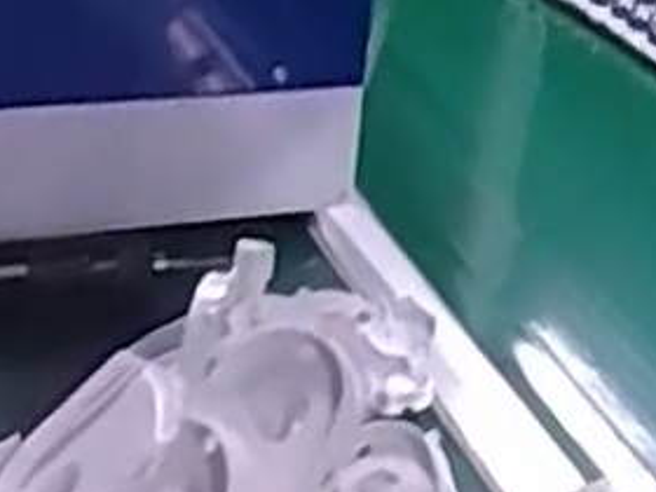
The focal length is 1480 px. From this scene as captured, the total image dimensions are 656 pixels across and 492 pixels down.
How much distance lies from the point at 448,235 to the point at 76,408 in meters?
1.063

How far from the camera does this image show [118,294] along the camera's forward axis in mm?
735

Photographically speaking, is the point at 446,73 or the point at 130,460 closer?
the point at 130,460

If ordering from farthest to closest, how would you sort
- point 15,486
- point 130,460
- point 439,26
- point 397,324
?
1. point 439,26
2. point 397,324
3. point 15,486
4. point 130,460

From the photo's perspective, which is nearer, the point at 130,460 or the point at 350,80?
the point at 130,460

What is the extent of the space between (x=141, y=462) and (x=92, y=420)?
5.2cm

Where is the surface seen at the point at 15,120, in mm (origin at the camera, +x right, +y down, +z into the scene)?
(-149, -60, 716)

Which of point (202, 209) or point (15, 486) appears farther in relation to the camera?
point (202, 209)

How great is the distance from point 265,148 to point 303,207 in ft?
0.160

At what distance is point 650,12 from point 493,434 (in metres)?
0.449

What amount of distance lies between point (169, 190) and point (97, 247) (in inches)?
1.92

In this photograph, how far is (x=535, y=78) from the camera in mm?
1419

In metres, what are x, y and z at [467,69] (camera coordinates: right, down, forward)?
(0.133, -0.169, 1.405)

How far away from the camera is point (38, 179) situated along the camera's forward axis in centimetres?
73.3

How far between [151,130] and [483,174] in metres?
0.813

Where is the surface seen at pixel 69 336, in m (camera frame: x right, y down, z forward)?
(-0.127, 0.044, 0.731)

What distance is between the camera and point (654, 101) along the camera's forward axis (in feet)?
3.578

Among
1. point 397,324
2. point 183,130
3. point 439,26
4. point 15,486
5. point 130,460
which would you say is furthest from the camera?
point 439,26

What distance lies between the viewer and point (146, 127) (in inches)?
29.29

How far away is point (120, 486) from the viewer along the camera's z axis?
0.502 metres

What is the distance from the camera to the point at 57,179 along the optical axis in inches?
28.95

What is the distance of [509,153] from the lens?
58.46 inches

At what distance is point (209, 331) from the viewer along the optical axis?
559 mm
